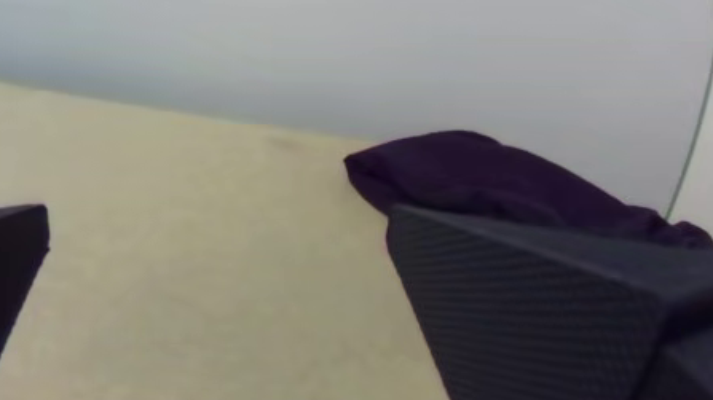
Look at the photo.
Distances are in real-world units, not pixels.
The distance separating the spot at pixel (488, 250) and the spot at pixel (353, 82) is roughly fifty-five centimetres.
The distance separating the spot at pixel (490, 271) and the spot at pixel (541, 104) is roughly sixty-two centimetres.
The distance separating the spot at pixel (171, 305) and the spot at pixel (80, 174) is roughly seventeen centimetres.
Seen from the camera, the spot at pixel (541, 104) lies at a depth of sixty-five centimetres.
